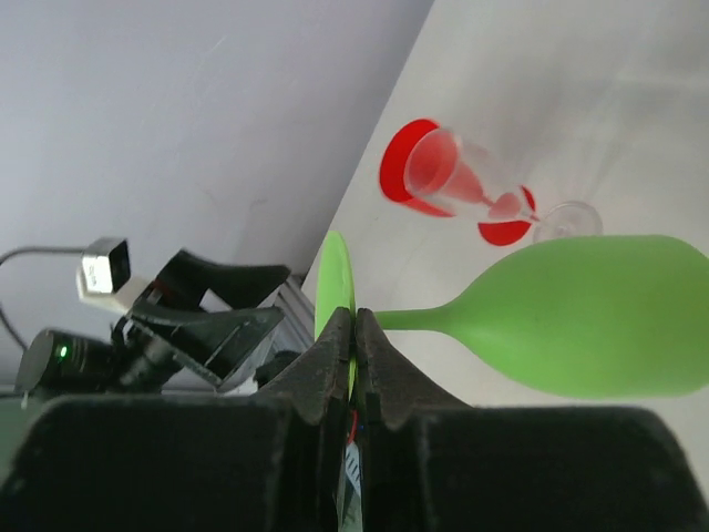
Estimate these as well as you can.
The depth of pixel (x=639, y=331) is 14 centimeters.
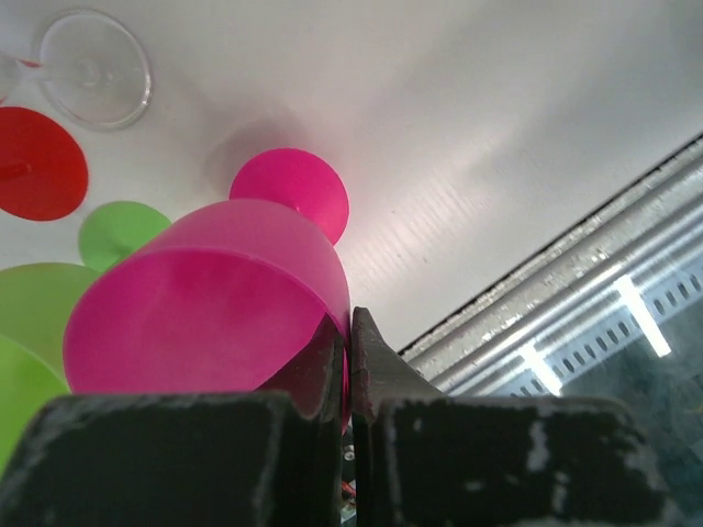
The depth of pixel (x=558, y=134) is 30 centimeters.
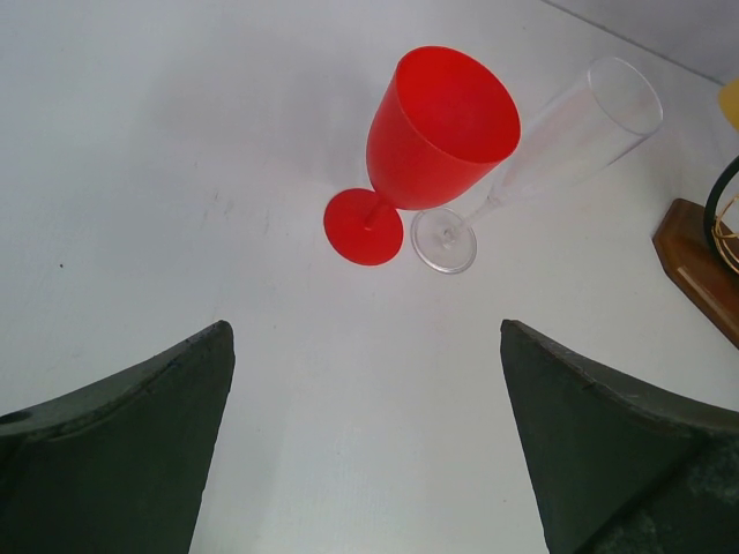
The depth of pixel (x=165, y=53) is 39 centimeters.
